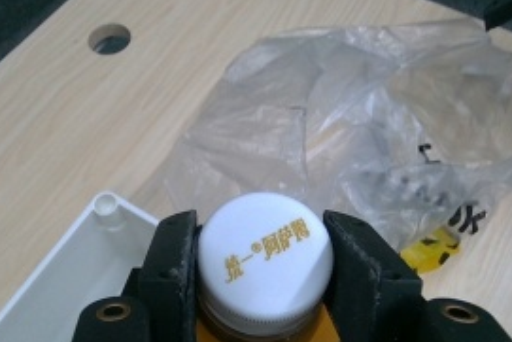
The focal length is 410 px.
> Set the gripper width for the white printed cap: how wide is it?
About 1.2 in
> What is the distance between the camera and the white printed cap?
About 3.6 in
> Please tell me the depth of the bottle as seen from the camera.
About 3.7 in
